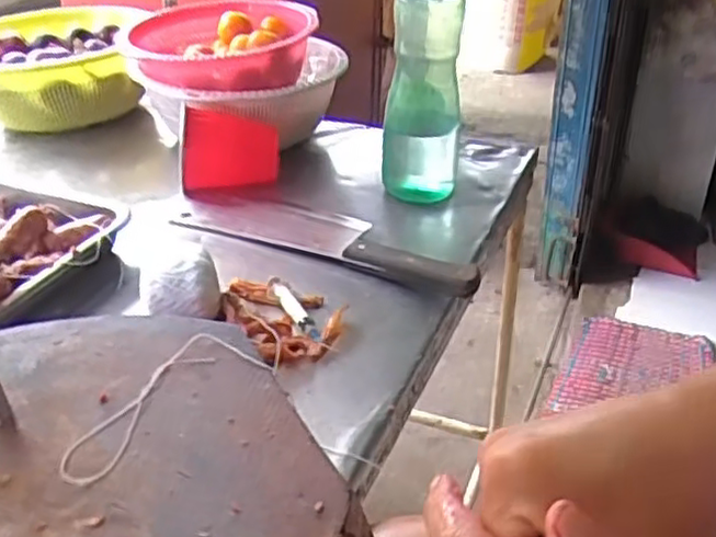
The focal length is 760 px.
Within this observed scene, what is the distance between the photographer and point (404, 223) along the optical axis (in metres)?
0.822

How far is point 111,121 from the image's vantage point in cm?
107.5

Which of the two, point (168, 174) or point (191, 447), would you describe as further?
point (168, 174)

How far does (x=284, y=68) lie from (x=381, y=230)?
26.4 cm

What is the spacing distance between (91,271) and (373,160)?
1.634 feet

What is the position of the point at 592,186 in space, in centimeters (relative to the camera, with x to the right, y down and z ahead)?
(60.7, -21.0, 193.4)

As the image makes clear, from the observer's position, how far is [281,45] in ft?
2.945

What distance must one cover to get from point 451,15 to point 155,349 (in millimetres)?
468

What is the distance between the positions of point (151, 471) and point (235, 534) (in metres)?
0.068

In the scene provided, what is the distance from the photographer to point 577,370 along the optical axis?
59.73 inches

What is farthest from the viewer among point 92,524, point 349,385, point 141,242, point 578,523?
point 141,242

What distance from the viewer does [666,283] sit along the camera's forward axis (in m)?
1.870

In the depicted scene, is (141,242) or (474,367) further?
(474,367)

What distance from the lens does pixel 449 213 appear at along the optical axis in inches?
33.29

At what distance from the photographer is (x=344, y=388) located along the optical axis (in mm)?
618

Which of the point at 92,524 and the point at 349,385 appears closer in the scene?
the point at 92,524

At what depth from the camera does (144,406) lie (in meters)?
0.470

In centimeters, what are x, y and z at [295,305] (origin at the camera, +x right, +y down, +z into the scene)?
(-5.5, 3.3, 68.2)

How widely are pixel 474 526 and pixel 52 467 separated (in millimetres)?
280

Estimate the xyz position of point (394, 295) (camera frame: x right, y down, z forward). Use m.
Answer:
(0.035, 0.026, 0.726)

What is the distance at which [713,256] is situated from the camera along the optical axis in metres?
1.986

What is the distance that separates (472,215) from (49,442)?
52.6 cm

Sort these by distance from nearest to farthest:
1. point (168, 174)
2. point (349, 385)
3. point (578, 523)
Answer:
point (578, 523)
point (349, 385)
point (168, 174)
